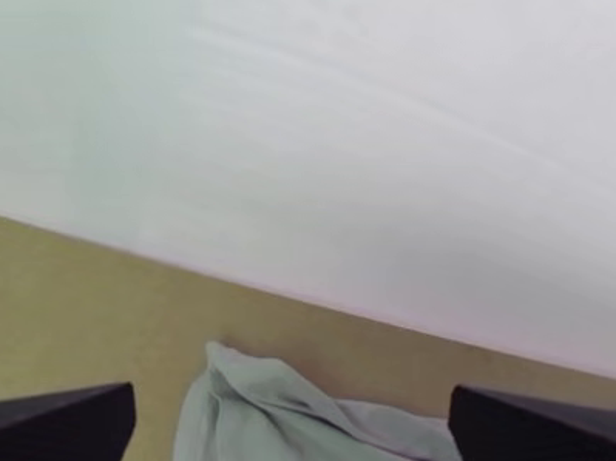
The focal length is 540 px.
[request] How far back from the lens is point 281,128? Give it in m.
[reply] approximately 0.44 m
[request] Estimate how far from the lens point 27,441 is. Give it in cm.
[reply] approximately 6 cm
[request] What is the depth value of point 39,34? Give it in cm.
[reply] approximately 37 cm
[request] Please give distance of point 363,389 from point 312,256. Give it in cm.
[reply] approximately 14 cm
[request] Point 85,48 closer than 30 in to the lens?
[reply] yes
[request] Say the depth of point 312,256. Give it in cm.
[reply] approximately 53 cm
